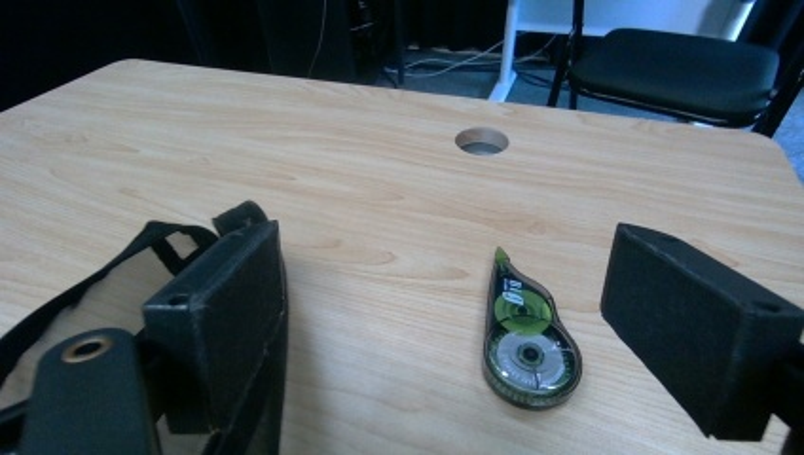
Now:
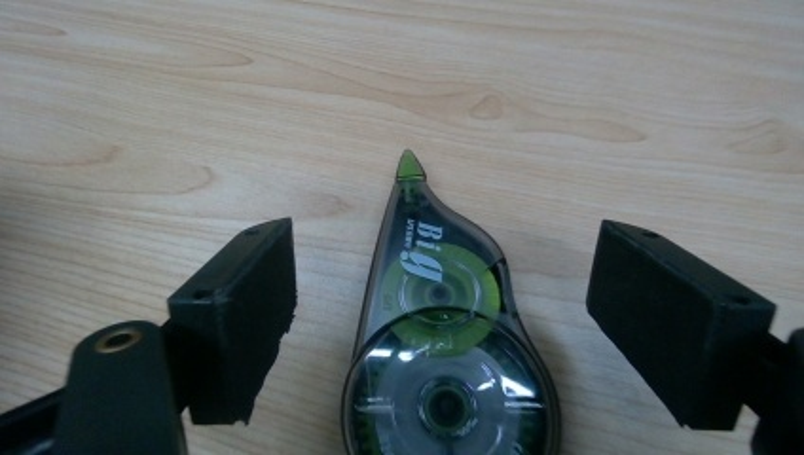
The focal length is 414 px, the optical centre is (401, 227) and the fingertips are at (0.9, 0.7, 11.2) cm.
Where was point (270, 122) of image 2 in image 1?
[419, 230]
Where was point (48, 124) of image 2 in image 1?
[299, 226]
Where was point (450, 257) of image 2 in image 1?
[526, 295]
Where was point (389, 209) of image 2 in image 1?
[493, 274]
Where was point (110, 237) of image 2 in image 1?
[346, 283]
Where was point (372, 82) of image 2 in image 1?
[472, 212]
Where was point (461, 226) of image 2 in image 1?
[529, 283]
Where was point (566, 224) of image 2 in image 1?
[582, 287]
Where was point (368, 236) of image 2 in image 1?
[481, 288]
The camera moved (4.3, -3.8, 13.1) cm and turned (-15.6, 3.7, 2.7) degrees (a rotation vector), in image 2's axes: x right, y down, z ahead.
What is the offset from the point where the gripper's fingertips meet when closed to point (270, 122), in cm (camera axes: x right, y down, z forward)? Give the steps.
In image 1: (419, 230)
Lens distortion: small
Without the rotation = (419, 230) rotated by (15.6, -3.7, -2.7) degrees = (390, 114)
Shift in x = 390 - 270 = 120 px
Pixels from centre = 390 - 401 = -11 px
Depth = (focal length * move right - pixels from centre * move ahead) / shift = (414 * 4.3 - (-11) * 13.1) / 120 = (1780.2 - (-144.1)) / 120 = 1924.3 / 120 = 16.0 cm
Right of the camera = (x - centre x) * depth / focal length = (270 - 401) * 16.0 / 414 = -5.1 cm
Down from the camera = (y - centre y) * depth / focal length = (122 - 227) * 16.0 / 414 = -4.1 cm
Offset = (right, down, depth) - fingertips = (-5.1, -4.1, 16.0) - (0.9, 0.7, 11.2) = (-6.0, -4.8, 4.8) cm
Between the fingers? no
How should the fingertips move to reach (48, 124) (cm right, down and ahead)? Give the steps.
In image 1: (299, 226)
Lens distortion: small
Without the rotation = (299, 226) rotated by (15.6, -3.7, -2.7) degrees = (263, 115)
Shift in x = 263 - 48 = 215 px
Pixels from centre = 263 - 401 = -138 px
Depth = (focal length * move right - pixels from centre * move ahead) / shift = (414 * 4.3 - (-138) * 13.1) / 215 = (1780.2 - (-1807.8)) / 215 = 3588 / 215 = 16.7 cm
Right of the camera ~ -14.4 cm
Down from the camera ~ -4.2 cm
Offset = (right, down, depth) - fingertips = (-14.4, -4.2, 16.7) - (0.9, 0.7, 11.2) = (-15.3, -4.9, 5.5) cm
Between the fingers? no
